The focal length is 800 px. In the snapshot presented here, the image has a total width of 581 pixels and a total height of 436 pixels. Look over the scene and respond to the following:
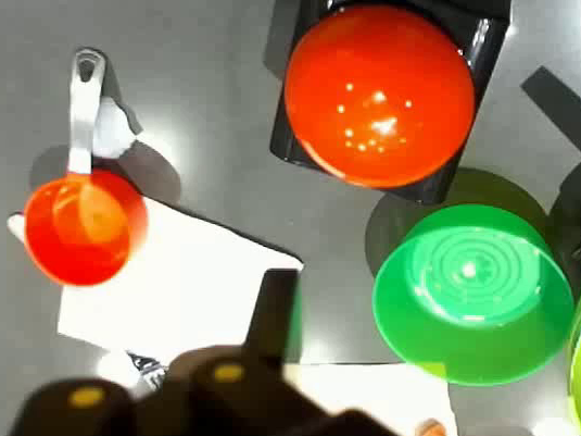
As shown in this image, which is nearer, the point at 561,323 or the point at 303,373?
the point at 561,323

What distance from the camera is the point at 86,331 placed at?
2.026 feet

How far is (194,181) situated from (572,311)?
25.0 cm

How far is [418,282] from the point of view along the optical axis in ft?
1.689

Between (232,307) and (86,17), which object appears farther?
(232,307)

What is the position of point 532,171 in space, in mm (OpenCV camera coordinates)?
(144, -28, 460)

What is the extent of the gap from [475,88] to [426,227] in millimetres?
122

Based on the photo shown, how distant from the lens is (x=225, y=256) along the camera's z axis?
54.5 cm

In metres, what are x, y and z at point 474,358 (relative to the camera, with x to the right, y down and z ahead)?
(0.121, 0.092, 0.514)

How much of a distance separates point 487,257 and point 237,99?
182 mm

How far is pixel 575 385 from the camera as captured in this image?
17.42 inches

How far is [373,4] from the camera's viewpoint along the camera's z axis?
35.6 centimetres

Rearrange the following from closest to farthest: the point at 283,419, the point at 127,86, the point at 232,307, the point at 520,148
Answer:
the point at 283,419
the point at 520,148
the point at 127,86
the point at 232,307

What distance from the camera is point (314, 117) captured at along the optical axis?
0.359 metres

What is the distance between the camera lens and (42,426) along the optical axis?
105 millimetres

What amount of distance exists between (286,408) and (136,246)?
42.9 centimetres

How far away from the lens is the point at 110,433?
0.104 metres

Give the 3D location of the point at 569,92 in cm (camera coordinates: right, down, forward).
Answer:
(15.5, -7.0, 43.0)

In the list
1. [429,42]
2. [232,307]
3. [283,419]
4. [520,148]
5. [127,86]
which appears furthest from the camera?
[232,307]

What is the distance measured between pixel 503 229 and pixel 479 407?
175mm

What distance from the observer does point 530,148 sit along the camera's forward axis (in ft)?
1.488

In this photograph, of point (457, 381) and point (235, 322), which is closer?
point (457, 381)

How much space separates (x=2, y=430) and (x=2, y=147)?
28.7cm
